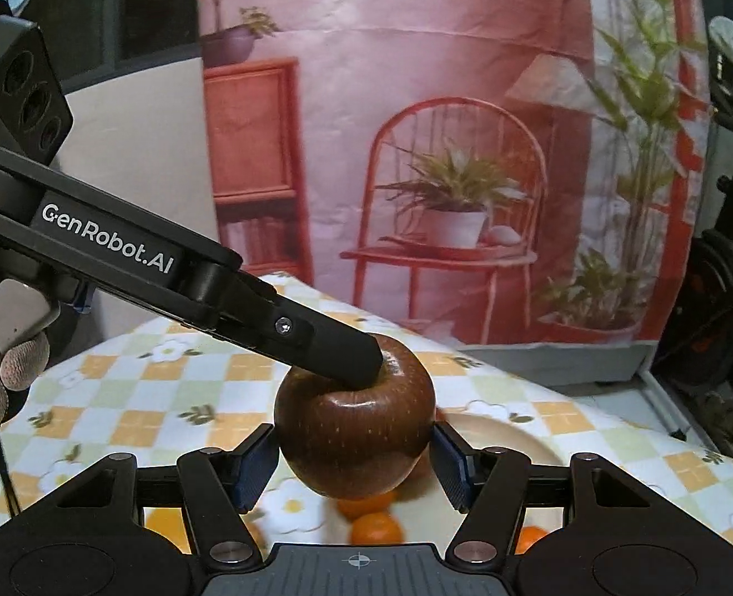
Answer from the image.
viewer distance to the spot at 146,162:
43.5 inches.
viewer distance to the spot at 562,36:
28.0 inches.
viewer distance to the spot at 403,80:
30.2 inches.
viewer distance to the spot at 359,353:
4.6 inches.
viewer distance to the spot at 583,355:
42.5 inches.
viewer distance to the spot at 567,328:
40.5 inches.
